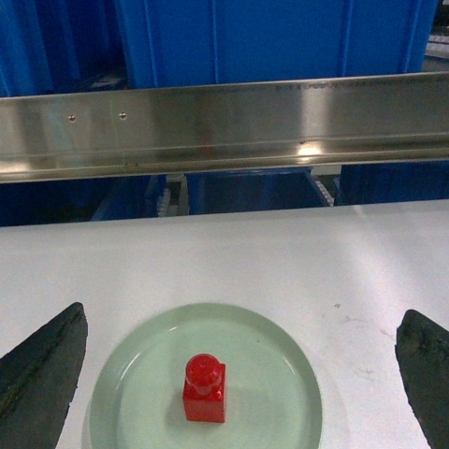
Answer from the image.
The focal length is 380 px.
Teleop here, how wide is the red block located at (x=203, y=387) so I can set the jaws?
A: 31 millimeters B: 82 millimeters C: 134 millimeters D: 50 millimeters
A
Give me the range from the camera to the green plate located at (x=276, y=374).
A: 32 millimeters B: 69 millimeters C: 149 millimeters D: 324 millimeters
D
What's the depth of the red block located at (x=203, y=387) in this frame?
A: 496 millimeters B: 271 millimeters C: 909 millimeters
B
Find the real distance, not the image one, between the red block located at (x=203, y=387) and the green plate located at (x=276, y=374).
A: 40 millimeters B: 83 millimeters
B
